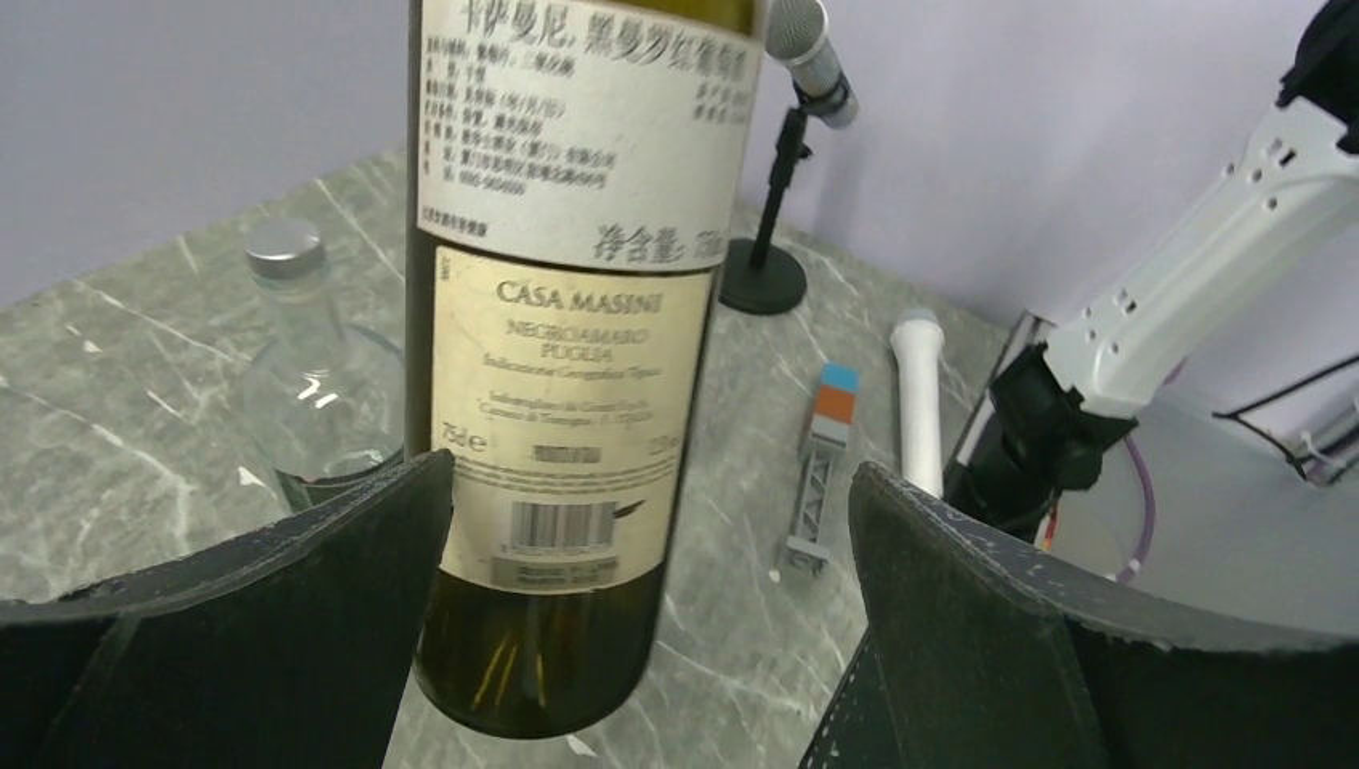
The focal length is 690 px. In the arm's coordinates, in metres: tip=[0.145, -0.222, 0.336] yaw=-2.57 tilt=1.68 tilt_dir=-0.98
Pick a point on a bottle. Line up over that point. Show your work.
Bottle: pixel (582, 96)
Spot straight below the gripper: (642, 504)
Error right in the image ~ -0.021 m
Error up in the image ~ 0.027 m
Image right, in the arm's axes = (cos(yaw), sin(yaw)) = (cos(-2.57), sin(-2.57)) = (-0.841, -0.541)
Image up, in the arm's axes = (-sin(yaw), cos(yaw)) = (0.541, -0.841)
Move = error right * image right + error up * image up = -0.021 * (-0.841, -0.541) + 0.027 * (0.541, -0.841) = (0.032, -0.011) m
Target = tip + move = (0.145, -0.222) + (0.032, -0.011) = (0.177, -0.233) m
Distance to move = sqrt(0.032**2 + (-0.011)**2) = 0.034 m
Lined up before the move (within 0.02 m)? 0.034 >= 0.02, so no
